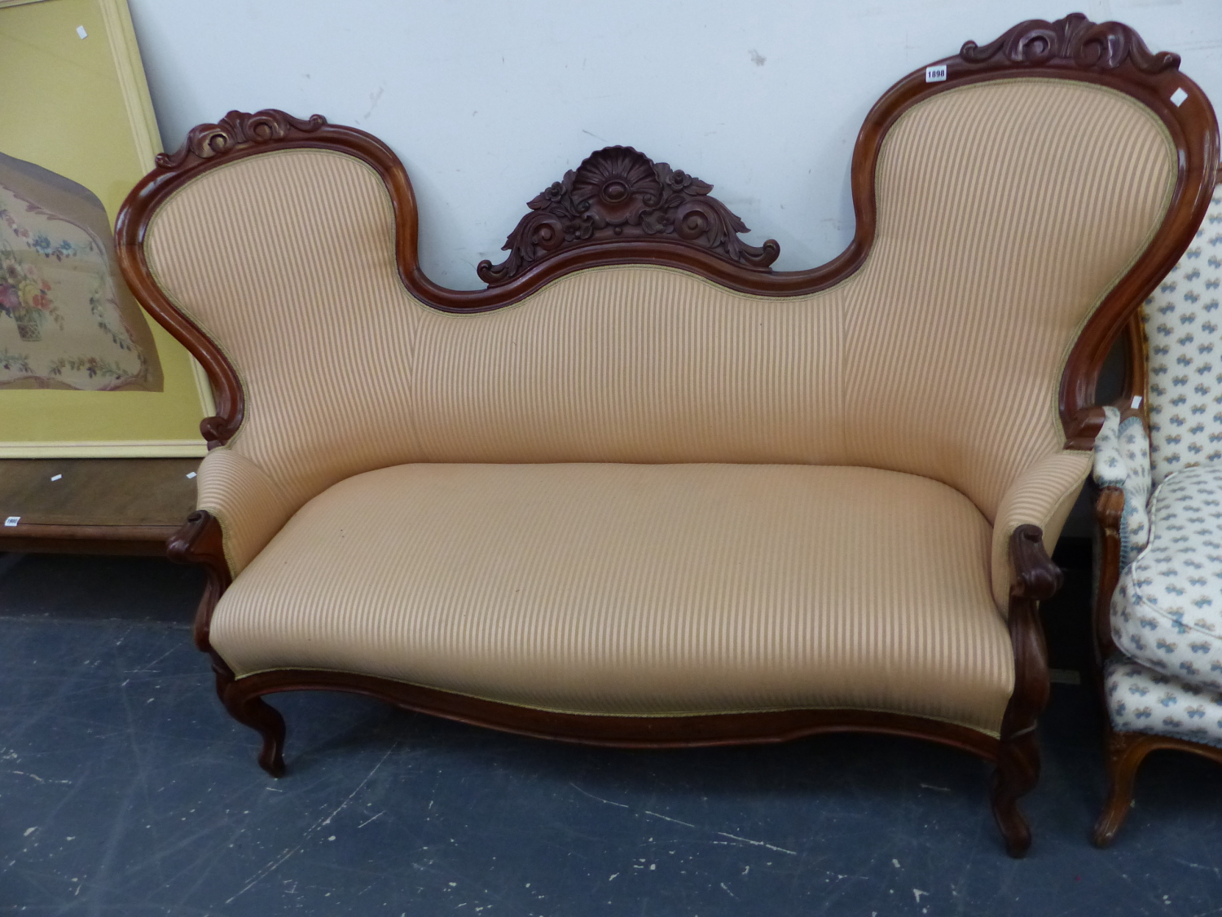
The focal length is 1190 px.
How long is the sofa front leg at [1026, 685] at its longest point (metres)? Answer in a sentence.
Physically, the sofa front leg at [1026, 685] is about 0.50 metres in length.
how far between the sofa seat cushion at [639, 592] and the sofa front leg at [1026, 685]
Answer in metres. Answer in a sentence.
From the sofa seat cushion at [639, 592] to the sofa front leg at [1026, 685] it is 0.61 metres.
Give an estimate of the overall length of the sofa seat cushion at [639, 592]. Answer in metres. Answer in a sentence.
The object referred to as the sofa seat cushion at [639, 592] is roughly 1.27 metres long.
